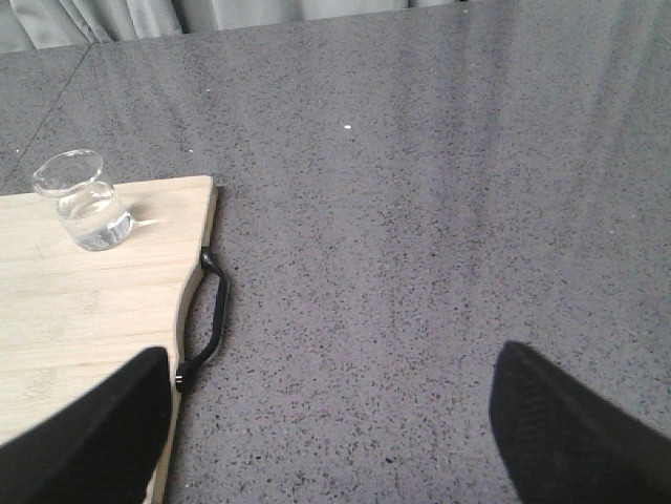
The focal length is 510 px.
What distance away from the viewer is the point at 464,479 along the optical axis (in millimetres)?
271

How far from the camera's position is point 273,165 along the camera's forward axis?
46.9cm

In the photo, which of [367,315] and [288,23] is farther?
[288,23]

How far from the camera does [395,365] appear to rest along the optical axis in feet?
1.047

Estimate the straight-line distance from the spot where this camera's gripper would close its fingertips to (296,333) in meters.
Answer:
0.229

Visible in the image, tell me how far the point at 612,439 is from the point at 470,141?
412 mm

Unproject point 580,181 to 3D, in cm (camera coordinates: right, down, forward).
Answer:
(19.3, -4.8, 41.5)

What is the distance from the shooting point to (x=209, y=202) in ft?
1.373

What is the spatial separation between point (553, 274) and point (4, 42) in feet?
2.395

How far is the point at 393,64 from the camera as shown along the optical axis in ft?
1.868

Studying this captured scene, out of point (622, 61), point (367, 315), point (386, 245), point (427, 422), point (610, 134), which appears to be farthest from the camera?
point (622, 61)

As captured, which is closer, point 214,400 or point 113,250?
point 214,400

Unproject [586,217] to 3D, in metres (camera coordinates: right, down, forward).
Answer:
(0.184, -0.017, 0.386)

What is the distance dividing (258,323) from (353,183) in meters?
0.155

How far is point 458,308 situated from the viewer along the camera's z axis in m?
0.343

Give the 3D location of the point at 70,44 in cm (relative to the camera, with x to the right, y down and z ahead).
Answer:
(-35.6, -25.9, 68.5)

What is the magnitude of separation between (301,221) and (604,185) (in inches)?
9.51

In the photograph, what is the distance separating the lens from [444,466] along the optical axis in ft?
0.905

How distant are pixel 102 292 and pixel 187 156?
175mm

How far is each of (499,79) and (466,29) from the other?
11.6 centimetres

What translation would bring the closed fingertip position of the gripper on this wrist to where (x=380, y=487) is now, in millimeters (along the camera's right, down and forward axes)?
(20, 98, 155)

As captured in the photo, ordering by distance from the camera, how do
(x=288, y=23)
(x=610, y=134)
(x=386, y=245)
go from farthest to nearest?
(x=288, y=23) → (x=610, y=134) → (x=386, y=245)

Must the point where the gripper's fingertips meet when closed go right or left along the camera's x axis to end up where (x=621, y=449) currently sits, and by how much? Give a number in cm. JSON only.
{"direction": "right", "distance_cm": 3.9}

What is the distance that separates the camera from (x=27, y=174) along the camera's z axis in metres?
0.497

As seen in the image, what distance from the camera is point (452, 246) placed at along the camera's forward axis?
0.381m

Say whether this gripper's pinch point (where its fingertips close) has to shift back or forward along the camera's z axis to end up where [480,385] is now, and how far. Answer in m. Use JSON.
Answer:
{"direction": "forward", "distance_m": 0.187}

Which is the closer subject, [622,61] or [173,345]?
[173,345]
